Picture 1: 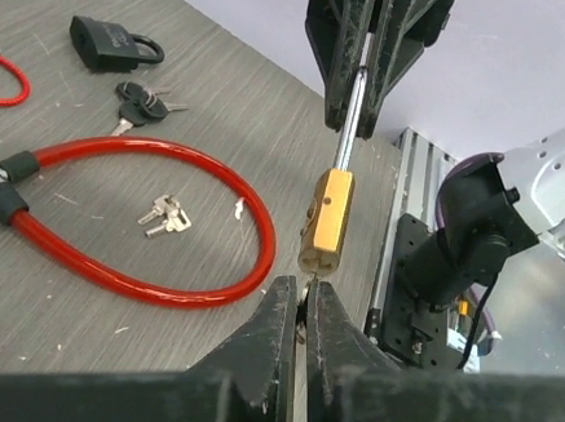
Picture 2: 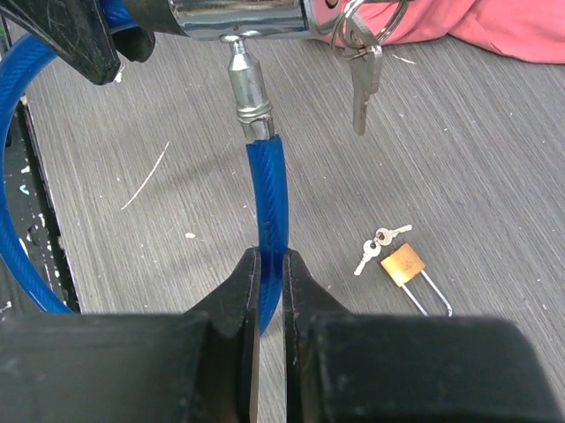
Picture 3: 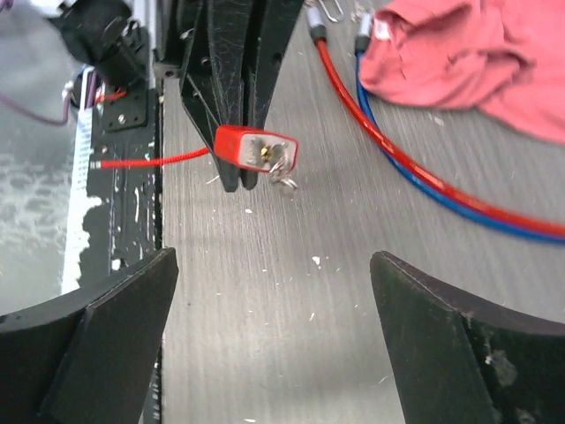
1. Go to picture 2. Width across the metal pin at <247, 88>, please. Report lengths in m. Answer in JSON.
{"estimate_m": 0.010}
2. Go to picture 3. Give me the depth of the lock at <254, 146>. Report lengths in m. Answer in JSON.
{"estimate_m": 0.161}
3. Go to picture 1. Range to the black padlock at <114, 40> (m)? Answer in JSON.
{"estimate_m": 0.483}
